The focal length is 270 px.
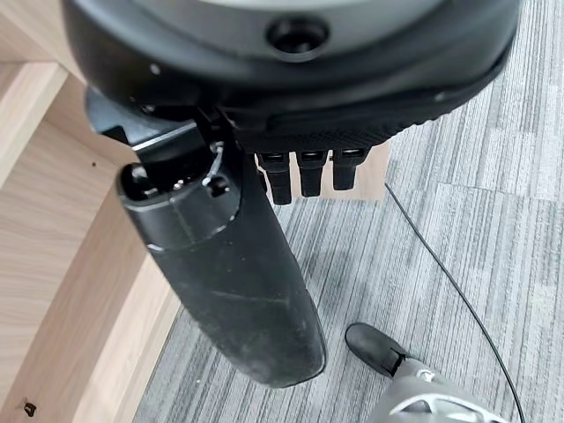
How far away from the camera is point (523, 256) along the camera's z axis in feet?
1.726

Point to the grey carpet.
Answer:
[441, 221]

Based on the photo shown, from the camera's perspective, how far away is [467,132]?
0.627 meters

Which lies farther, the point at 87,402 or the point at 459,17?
the point at 87,402

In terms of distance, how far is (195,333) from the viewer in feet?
2.041

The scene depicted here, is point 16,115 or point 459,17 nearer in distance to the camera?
point 459,17

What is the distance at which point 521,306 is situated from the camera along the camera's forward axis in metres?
0.502

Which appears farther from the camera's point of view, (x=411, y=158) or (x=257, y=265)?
(x=411, y=158)

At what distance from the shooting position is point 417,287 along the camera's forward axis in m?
0.552

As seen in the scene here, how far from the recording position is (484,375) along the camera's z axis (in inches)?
18.92

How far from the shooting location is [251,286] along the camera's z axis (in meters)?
0.076

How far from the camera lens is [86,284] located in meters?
0.642

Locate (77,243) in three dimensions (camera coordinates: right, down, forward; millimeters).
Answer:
(-509, 59, 664)

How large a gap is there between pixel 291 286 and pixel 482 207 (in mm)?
646

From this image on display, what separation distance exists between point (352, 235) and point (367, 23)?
59.6 centimetres

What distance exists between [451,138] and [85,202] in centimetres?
89.2

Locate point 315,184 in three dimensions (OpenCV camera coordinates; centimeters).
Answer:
(1.8, -1.9, 14.5)

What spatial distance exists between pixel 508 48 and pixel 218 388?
68.5cm
